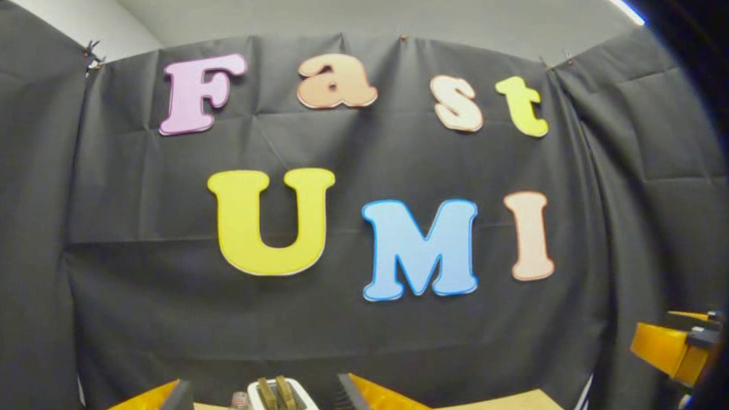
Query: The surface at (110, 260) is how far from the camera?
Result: 64.7 centimeters
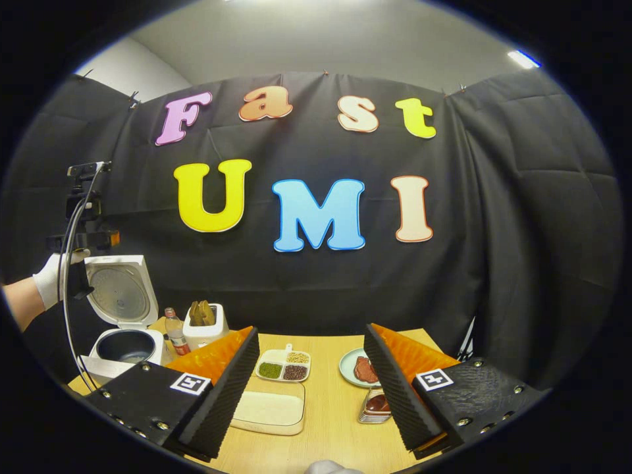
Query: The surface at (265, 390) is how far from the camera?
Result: 40.5 centimeters
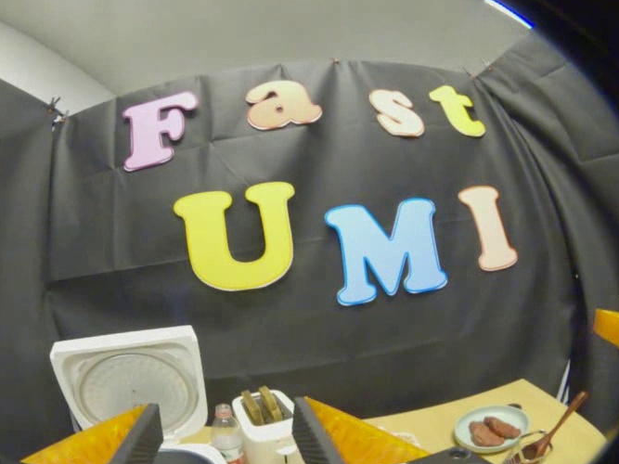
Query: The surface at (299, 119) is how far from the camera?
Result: 97.7 centimeters
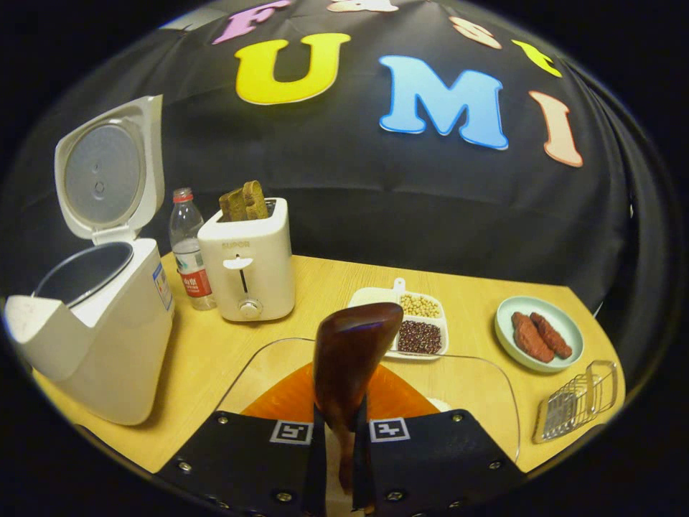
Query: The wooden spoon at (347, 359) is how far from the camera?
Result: 6.9 centimeters
